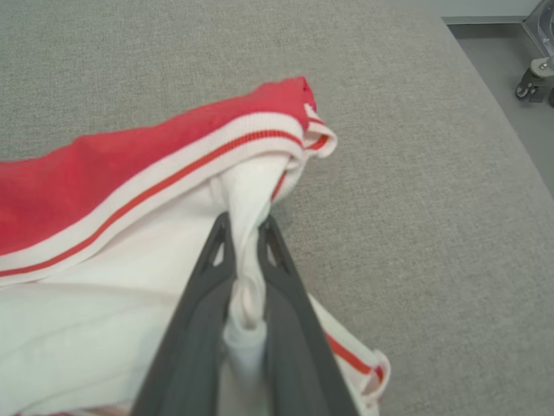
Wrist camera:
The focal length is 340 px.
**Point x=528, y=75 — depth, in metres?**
0.702 m or so.

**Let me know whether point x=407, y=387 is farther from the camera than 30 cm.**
No

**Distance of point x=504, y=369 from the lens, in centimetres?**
Close to 19.1 cm.

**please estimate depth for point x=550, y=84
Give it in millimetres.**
Maybe 702 mm.

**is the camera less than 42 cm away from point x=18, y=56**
Yes

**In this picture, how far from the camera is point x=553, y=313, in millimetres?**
About 209 mm from the camera.

